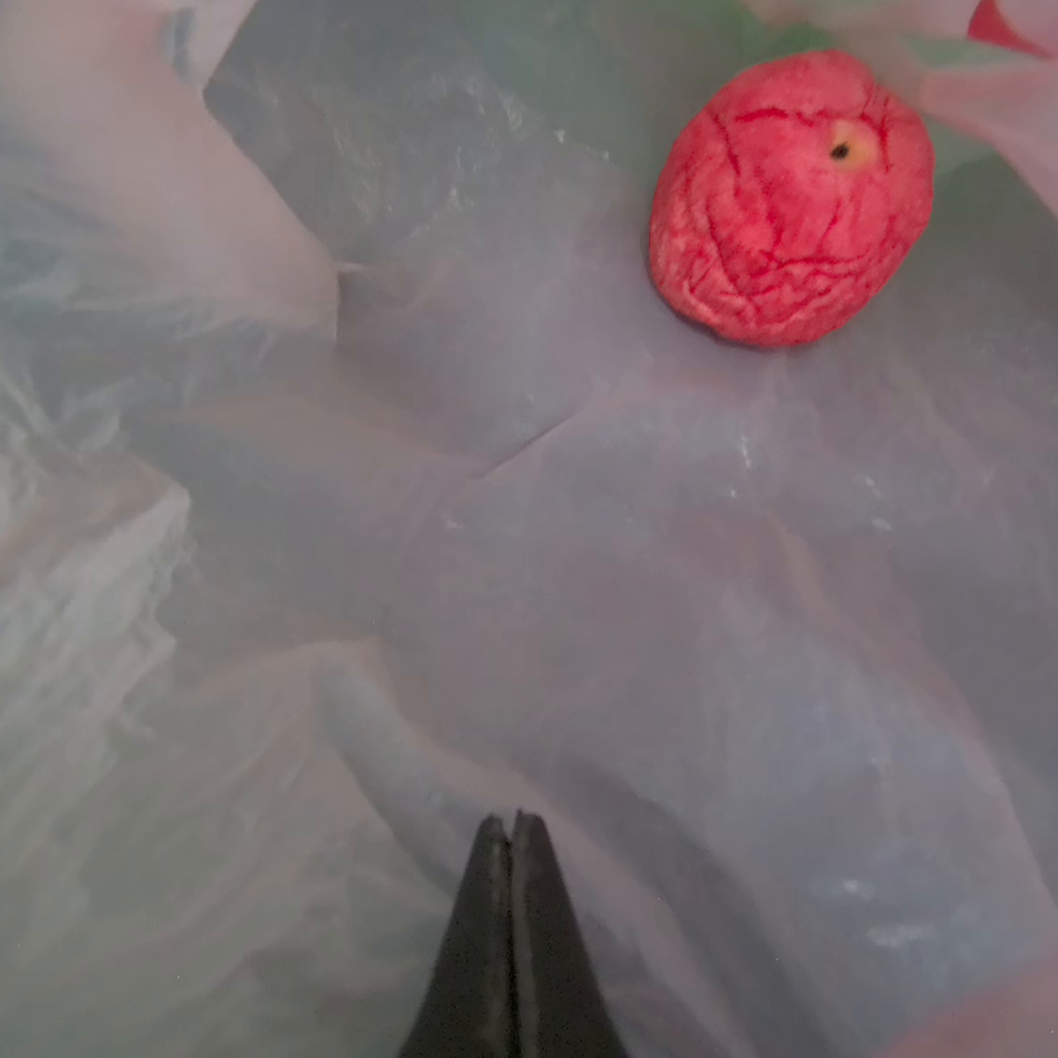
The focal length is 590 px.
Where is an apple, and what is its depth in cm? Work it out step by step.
Pixel: (790, 196)
Endpoints: (693, 119), (880, 288)
Span in pixels = √((880 − 693)² + (288 − 119)²) = 252 px
True span ≈ 7.3 cm
Depth = focal length × true span / span in pixels = 590 × 7.3 / 252 = 17.1 cm
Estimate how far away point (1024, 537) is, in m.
0.17
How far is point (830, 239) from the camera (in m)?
0.16
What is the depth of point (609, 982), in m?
0.14
